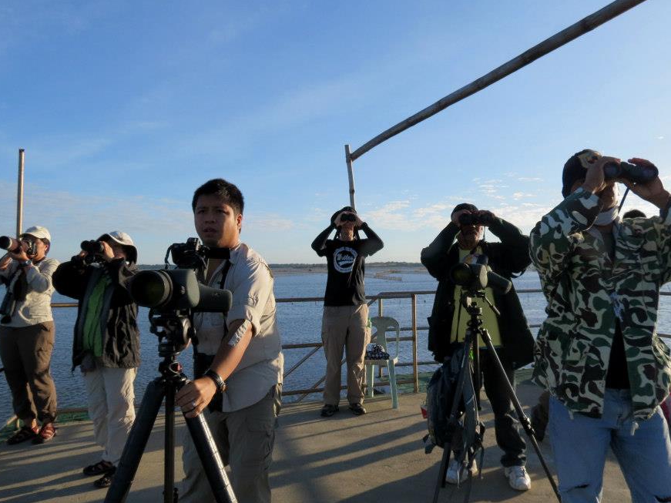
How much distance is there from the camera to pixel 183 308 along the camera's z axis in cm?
135

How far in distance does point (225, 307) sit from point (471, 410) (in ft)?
5.21

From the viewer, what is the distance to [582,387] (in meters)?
1.60

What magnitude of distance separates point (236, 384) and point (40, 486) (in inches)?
84.8

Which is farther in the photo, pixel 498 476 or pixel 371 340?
pixel 371 340

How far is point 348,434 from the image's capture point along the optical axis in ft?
12.9

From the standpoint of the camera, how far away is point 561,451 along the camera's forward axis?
1.67 metres

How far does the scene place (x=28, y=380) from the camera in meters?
4.03

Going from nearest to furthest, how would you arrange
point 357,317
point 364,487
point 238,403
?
1. point 238,403
2. point 364,487
3. point 357,317

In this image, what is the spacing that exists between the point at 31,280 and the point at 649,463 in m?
4.38

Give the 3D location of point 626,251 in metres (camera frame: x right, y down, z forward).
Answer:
(1.09, 0.00, 1.72)

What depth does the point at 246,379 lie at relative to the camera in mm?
1931

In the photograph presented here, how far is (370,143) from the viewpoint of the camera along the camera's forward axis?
517 cm

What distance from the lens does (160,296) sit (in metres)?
1.28

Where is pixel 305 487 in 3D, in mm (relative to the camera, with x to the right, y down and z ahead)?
(-191, 1513, 2966)

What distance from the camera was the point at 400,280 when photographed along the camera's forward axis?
76.7 metres

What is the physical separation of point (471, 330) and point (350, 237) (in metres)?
2.62

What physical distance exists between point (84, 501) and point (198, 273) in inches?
76.9

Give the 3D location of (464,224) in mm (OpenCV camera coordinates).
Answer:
(766, -160, 2749)

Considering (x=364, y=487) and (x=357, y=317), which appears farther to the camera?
(x=357, y=317)

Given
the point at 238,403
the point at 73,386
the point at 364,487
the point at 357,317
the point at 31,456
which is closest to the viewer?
the point at 238,403

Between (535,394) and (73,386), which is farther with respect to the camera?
(73,386)

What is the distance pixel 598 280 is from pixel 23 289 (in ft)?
14.1
